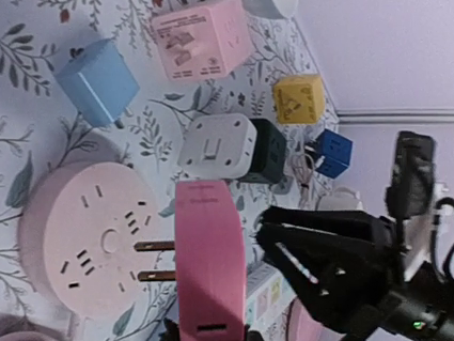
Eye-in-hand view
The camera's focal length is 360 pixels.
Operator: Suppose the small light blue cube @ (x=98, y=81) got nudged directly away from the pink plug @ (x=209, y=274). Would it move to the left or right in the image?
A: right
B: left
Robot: B
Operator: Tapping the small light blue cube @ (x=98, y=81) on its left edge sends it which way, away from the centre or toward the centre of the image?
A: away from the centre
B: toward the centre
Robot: B
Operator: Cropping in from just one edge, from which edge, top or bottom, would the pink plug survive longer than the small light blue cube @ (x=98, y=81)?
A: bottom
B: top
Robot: B
